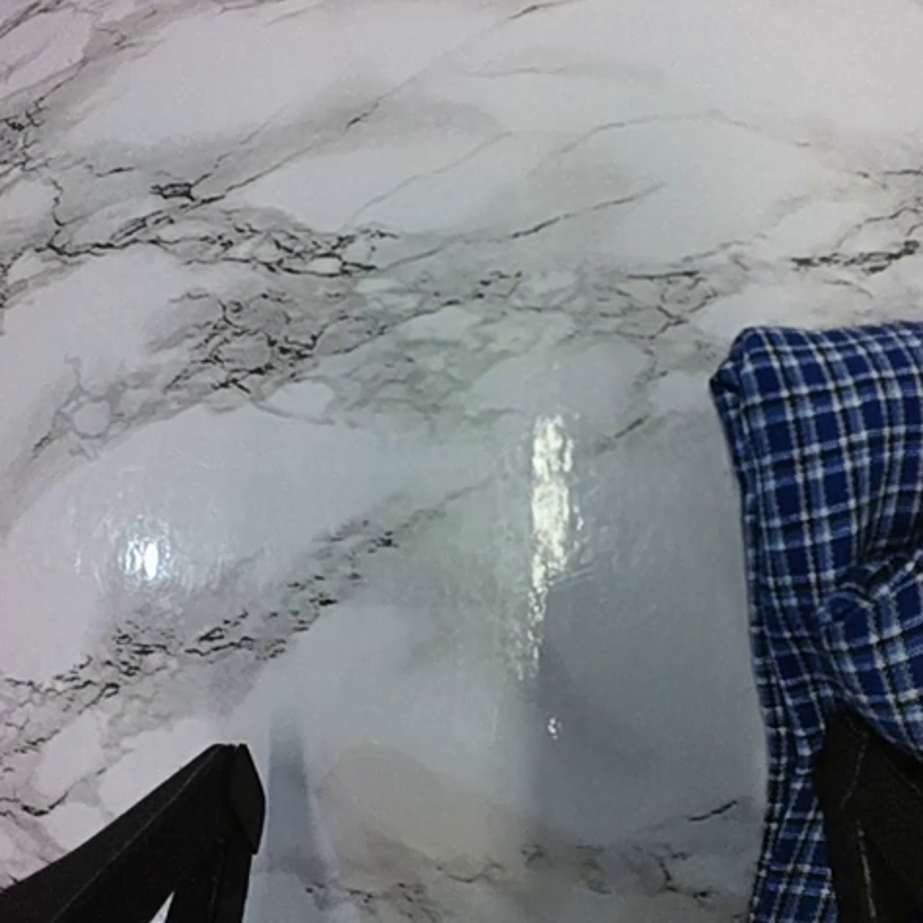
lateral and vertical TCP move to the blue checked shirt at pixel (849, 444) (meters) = 0.044 right, then 0.050 up
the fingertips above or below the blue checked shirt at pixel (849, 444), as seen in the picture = below
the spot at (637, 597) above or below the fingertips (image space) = above
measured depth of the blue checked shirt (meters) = 0.087
